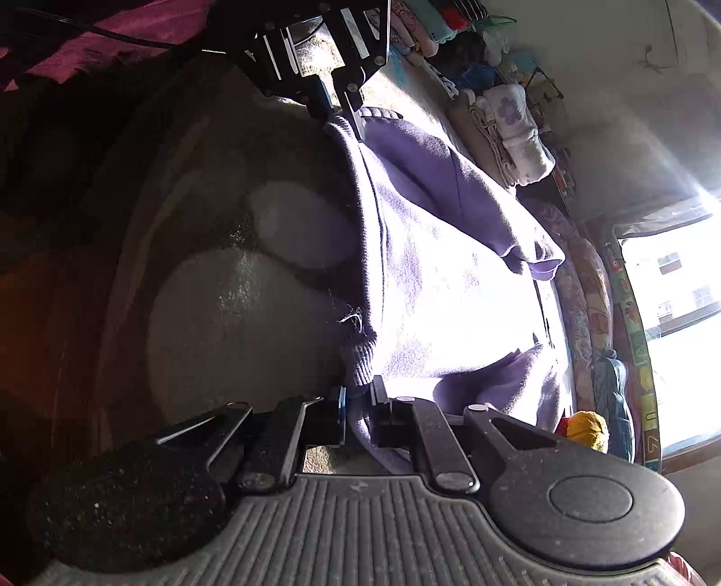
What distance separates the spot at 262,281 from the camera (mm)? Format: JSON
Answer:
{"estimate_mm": 168}
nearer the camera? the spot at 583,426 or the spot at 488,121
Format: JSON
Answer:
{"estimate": "spot at 583,426"}
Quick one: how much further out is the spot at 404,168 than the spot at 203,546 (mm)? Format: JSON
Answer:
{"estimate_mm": 242}
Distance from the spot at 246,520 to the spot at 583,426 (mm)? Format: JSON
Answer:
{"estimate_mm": 586}
